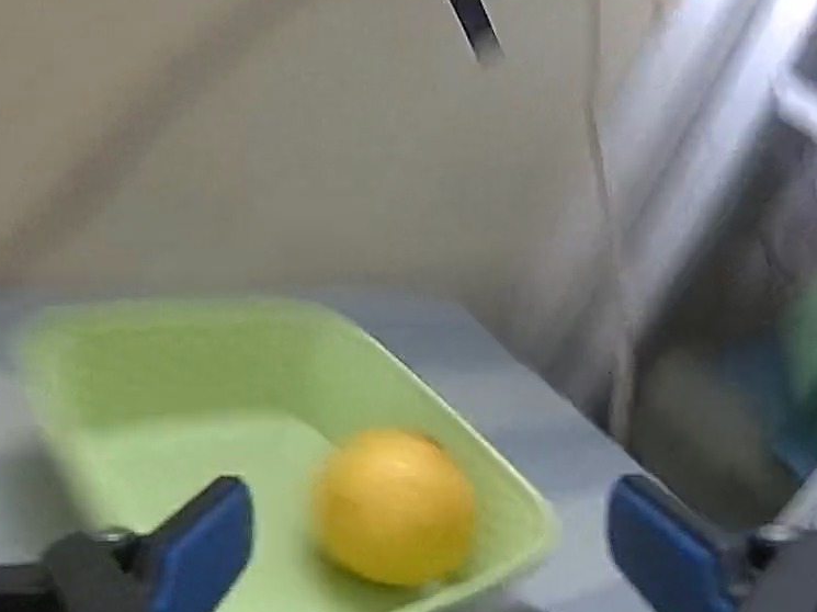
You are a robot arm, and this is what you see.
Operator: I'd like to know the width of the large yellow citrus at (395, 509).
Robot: 6.2 cm.
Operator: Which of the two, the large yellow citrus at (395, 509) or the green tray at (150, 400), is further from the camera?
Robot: The green tray.
